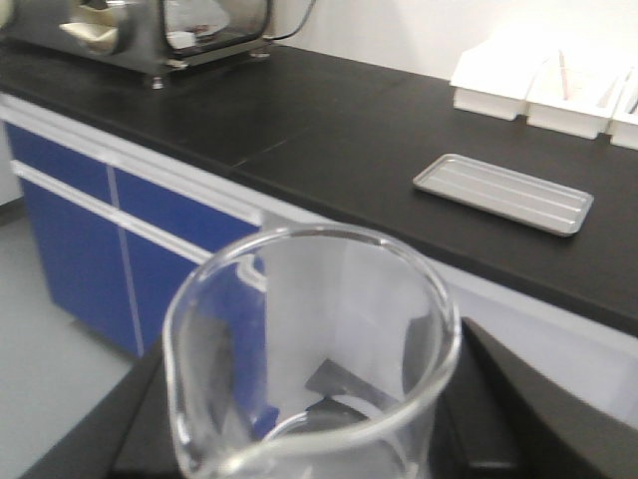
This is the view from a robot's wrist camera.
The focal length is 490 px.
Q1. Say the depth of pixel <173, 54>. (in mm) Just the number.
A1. 1086

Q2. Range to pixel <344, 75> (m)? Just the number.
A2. 1.287

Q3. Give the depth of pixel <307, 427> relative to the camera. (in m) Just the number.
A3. 0.116

